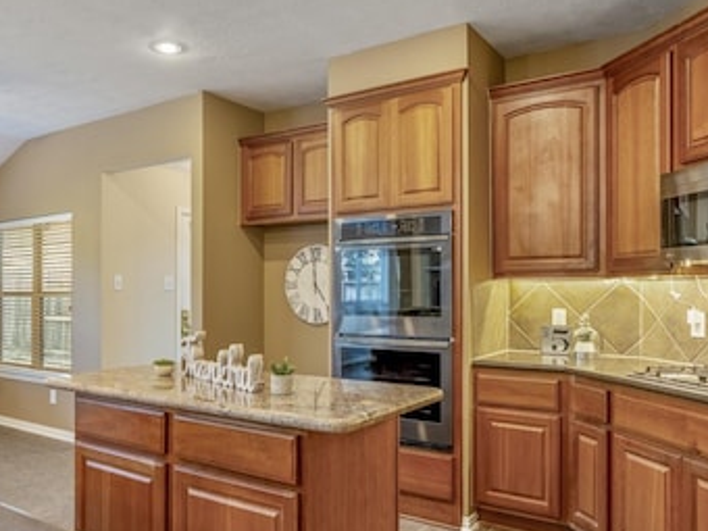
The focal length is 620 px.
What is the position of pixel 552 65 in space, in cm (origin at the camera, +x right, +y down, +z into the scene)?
(118, -120, 391)

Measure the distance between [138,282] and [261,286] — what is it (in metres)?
1.23

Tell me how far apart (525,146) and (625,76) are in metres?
0.58

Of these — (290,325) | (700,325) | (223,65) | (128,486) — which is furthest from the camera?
(290,325)

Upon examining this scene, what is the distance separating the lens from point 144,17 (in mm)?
3224

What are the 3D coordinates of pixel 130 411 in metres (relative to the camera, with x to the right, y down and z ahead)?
(-0.88, 0.57, 2.33)

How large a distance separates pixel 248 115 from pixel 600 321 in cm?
292

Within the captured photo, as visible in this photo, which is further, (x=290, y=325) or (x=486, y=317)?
(x=290, y=325)

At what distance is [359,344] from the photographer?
369 centimetres

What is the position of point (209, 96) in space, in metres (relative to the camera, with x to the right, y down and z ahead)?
(-1.07, -1.22, 4.47)

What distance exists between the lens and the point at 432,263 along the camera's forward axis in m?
3.49

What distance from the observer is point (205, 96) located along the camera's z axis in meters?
4.44

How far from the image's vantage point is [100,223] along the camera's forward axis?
5007mm

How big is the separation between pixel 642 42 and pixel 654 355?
65.3 inches

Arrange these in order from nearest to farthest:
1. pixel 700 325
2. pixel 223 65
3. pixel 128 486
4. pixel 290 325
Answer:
1. pixel 128 486
2. pixel 700 325
3. pixel 223 65
4. pixel 290 325

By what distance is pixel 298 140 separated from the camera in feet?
14.4

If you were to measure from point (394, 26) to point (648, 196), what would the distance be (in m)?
1.58

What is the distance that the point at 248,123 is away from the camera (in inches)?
190

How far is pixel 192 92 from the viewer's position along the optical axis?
175 inches

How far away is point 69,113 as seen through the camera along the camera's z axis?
4859 mm

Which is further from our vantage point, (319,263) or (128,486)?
(319,263)

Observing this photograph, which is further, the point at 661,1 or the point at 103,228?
the point at 103,228

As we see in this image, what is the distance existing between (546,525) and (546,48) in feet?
8.94
